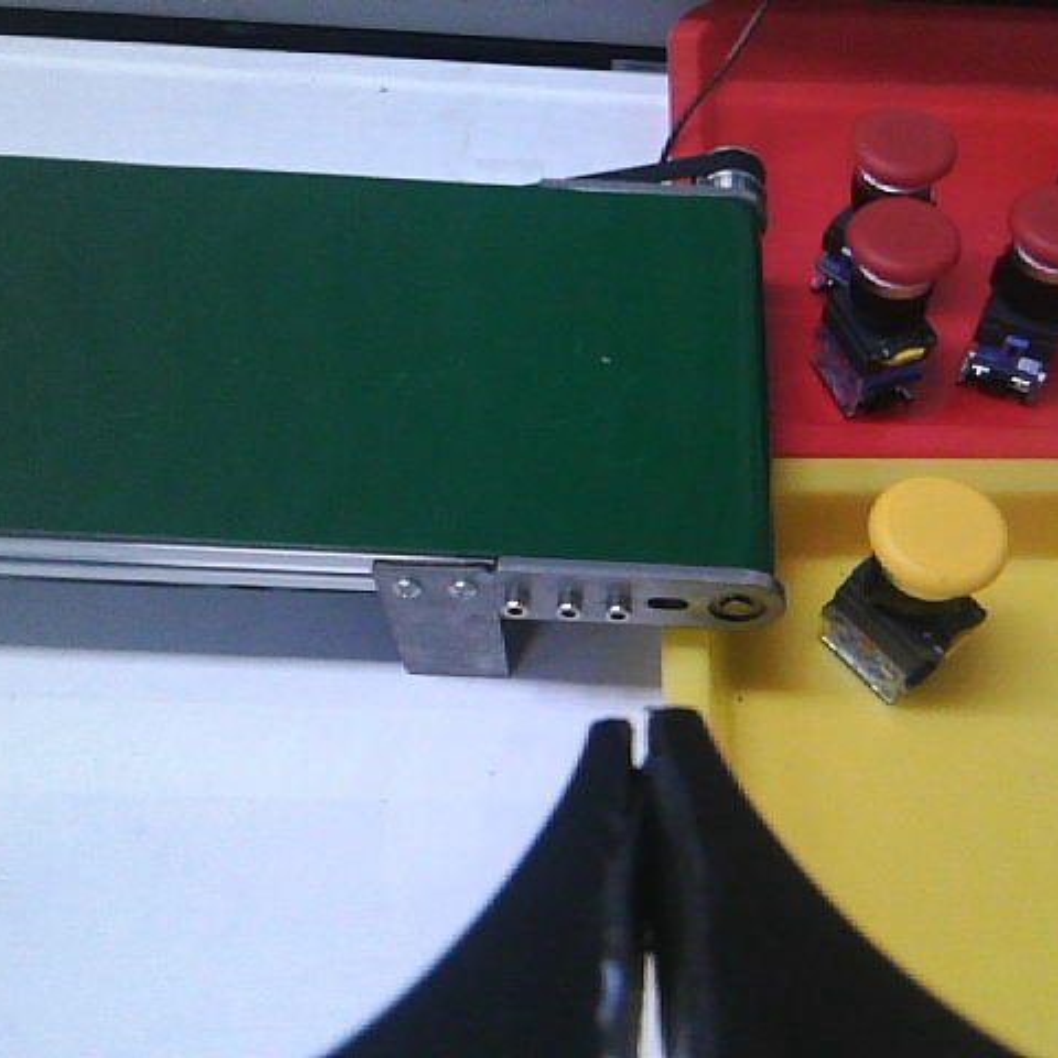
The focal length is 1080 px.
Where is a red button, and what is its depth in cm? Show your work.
Pixel: (904, 241)
Endpoints: (847, 241), (959, 241)
Span in the image = 959 - 847 = 112 px
Actual span ≈ 3.6 cm
Depth = focal length · actual span / span in the image = 1080 · 3.6 / 112 = 34.7 cm
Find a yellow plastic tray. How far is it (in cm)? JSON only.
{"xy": [968, 816], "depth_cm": 32.9}
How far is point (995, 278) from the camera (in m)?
0.393
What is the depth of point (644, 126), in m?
0.506
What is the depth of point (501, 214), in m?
0.367
